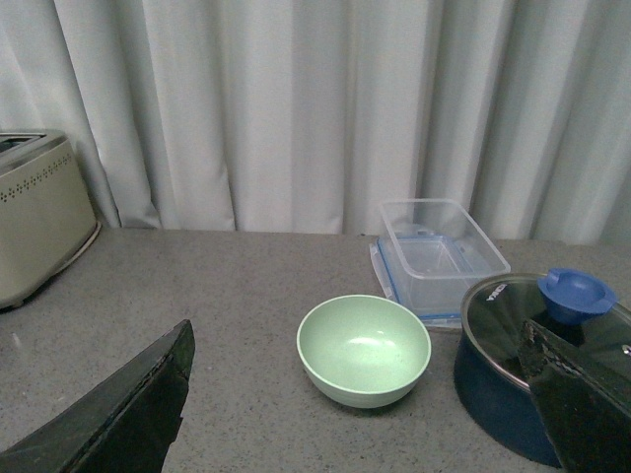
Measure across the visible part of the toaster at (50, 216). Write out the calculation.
True size ≈ 22.0 cm
Edge pixels: (50, 130), (50, 277)
Size in pixels = 277 - 130 = 147 px
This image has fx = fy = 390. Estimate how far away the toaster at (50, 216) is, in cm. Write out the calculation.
Distance from the camera = focal length × true size / size in pixels = 390 × 22.0 / 147 = 58.4 cm
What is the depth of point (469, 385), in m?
0.369
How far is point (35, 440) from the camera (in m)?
0.065
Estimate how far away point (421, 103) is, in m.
0.572
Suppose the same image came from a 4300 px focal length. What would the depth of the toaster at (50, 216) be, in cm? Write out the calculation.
Distance from the camera = focal length × true size / size in pixels = 4300 × 22.0 / 147 = 643.5 cm
